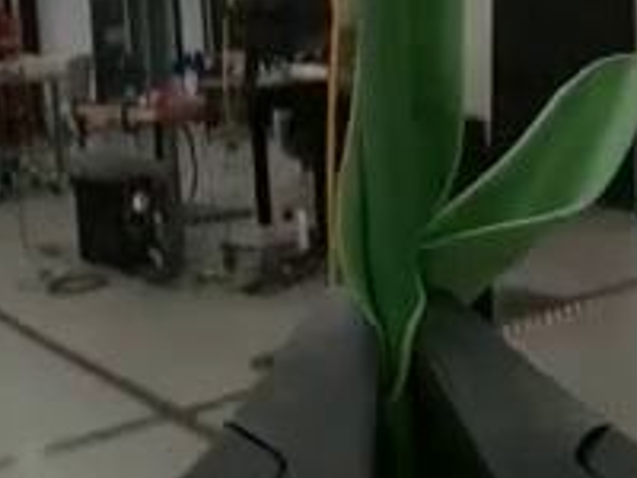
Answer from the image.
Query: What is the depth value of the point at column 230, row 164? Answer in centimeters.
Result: 565.6 centimeters.
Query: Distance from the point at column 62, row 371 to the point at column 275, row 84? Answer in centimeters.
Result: 186.2 centimeters.
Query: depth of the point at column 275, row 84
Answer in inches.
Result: 200.6 inches.
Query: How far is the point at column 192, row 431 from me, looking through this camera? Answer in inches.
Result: 132.1 inches.
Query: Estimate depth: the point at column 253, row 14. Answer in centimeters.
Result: 519.9 centimeters.
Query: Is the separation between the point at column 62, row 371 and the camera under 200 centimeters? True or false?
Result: False.
